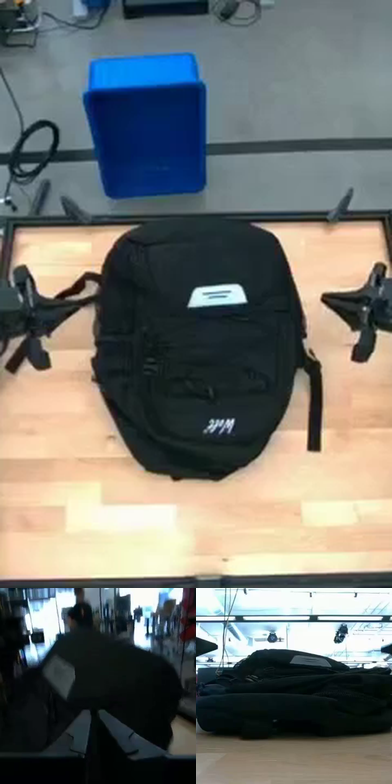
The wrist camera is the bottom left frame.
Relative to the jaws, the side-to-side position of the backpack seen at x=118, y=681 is 4 cm to the right.
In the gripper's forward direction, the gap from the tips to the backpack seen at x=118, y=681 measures 11 cm.
